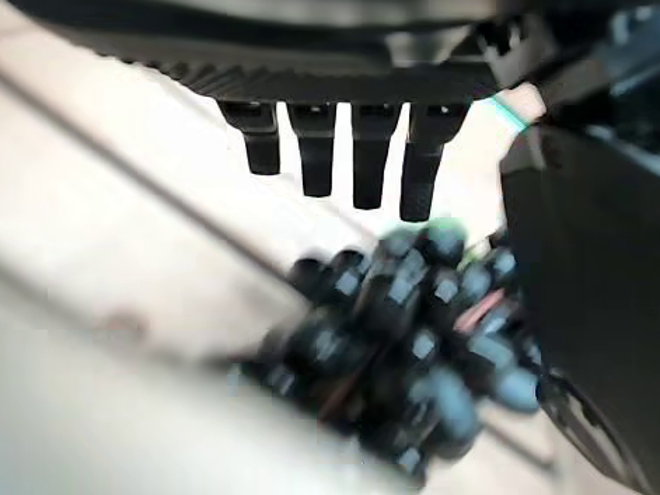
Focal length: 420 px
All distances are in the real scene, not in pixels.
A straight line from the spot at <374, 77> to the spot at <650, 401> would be 75 mm long.
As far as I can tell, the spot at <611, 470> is 89 mm from the camera.
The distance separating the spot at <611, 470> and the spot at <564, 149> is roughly 71 mm.
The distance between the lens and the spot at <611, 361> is 75 mm.
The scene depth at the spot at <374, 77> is 71 mm.
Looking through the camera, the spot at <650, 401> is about 76 mm away.
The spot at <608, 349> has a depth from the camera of 74 mm.
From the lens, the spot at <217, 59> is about 62 mm away.
